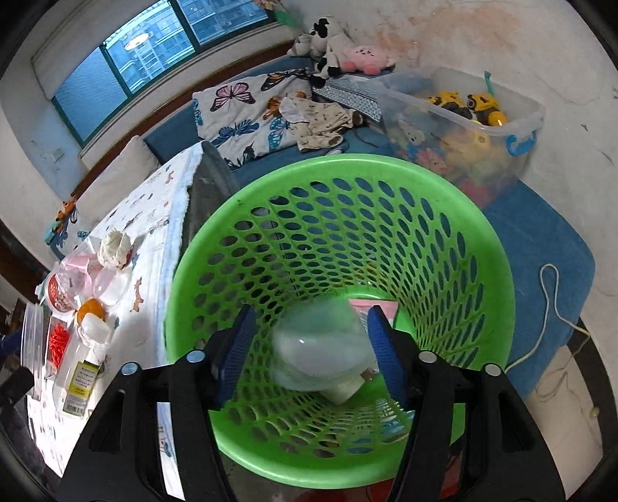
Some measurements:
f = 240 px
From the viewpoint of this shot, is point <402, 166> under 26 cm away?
Yes

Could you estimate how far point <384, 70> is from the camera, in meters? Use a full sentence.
Point <384, 70> is at a depth of 0.742 m.

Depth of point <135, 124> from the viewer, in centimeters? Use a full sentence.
The depth of point <135, 124> is 130.5 cm.

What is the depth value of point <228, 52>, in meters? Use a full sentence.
Measured from the camera, point <228, 52> is 1.245 m away.

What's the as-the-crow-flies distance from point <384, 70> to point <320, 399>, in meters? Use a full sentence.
The distance separating point <384, 70> and point <320, 399> is roughly 1.084 m.

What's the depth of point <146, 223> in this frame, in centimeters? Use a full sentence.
The camera sees point <146, 223> at a depth of 32.0 cm.

